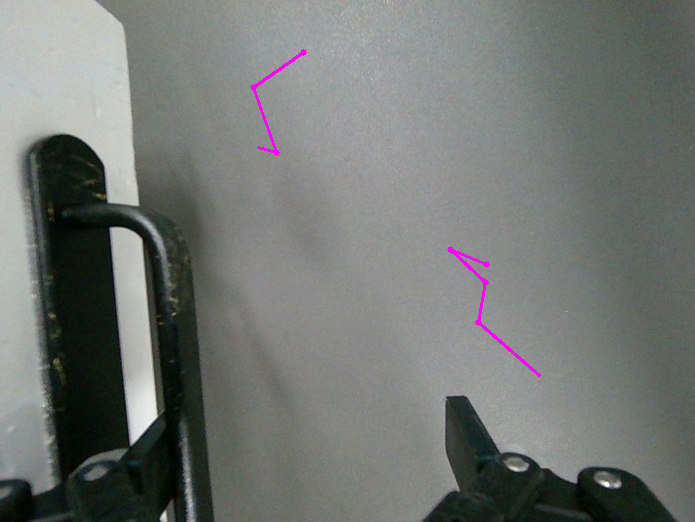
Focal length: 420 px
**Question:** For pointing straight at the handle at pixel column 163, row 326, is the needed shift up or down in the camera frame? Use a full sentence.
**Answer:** From the wrist cam's viewpoint, getting the tool on the handle at pixel column 163, row 326 means going up.

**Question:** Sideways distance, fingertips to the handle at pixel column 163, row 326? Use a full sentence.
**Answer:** The lateral move that lines the hand up with the handle at pixel column 163, row 326 is 4.2 centimetres to the left.

